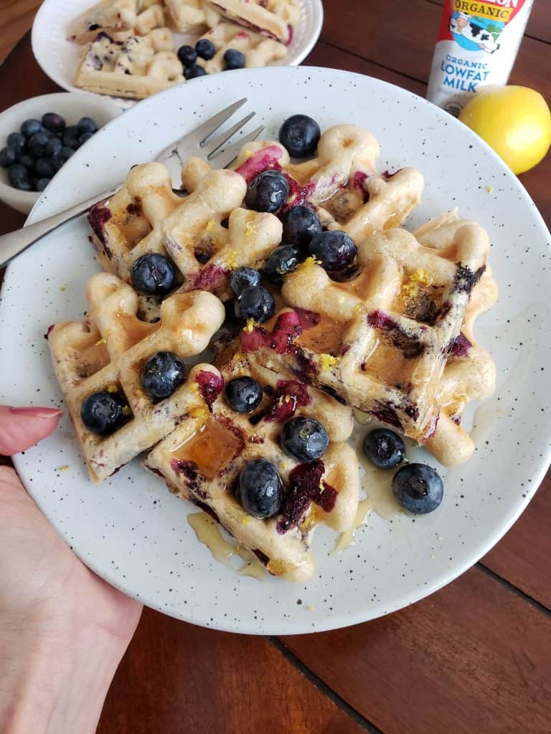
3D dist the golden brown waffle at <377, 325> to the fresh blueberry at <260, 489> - 7.1 centimetres
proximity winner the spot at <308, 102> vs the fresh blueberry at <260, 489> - the fresh blueberry at <260, 489>
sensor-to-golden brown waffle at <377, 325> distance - 33.1 centimetres
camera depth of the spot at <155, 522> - 34.2 centimetres
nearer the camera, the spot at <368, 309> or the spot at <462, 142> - the spot at <368, 309>
